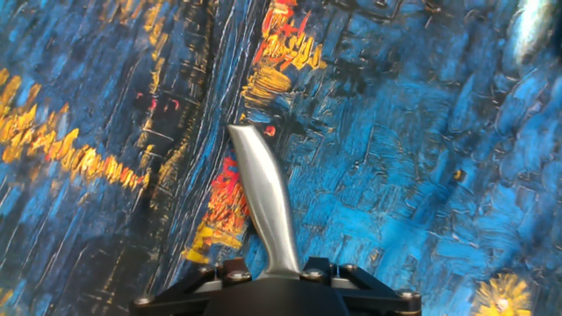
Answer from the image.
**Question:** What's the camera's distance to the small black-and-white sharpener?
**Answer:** not in this picture

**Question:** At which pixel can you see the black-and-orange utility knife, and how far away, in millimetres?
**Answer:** not in frame

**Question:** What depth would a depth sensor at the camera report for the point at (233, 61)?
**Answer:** 309 mm

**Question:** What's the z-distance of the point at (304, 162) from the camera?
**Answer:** 308 mm

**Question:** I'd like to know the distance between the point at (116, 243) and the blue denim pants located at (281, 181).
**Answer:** not in frame

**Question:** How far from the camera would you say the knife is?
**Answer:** 290 mm

